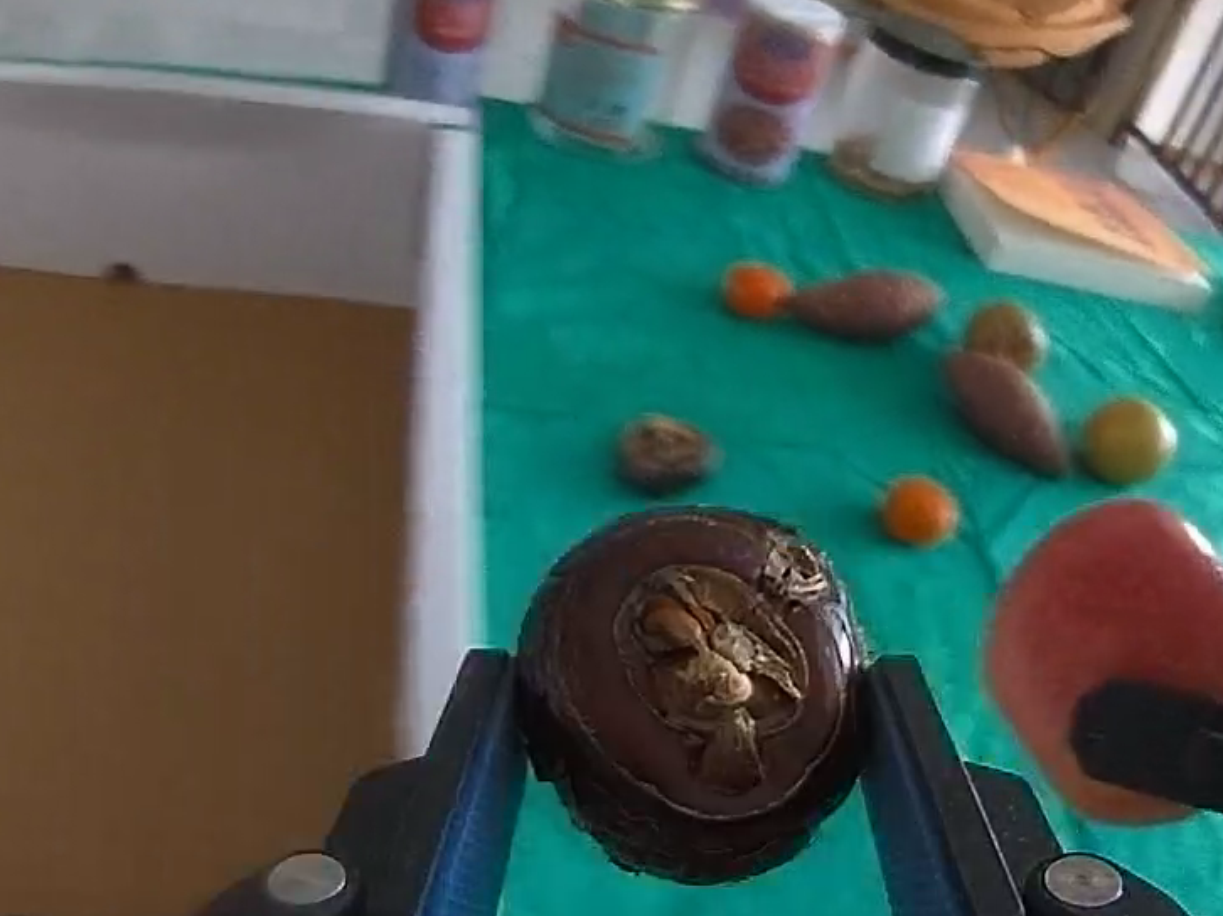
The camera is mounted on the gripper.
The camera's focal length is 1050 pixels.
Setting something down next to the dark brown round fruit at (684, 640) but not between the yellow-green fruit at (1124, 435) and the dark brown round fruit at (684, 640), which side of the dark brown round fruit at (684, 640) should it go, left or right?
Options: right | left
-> left
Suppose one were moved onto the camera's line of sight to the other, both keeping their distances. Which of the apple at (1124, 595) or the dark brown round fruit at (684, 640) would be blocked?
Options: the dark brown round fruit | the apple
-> the apple
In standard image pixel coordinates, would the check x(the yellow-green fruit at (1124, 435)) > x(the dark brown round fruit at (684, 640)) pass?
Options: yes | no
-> yes
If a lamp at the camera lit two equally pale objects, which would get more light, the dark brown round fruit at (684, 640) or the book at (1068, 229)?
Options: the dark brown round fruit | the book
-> the dark brown round fruit
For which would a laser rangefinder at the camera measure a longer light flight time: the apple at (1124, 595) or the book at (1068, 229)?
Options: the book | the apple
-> the book
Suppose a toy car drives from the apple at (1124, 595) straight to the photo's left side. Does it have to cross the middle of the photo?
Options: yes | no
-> yes
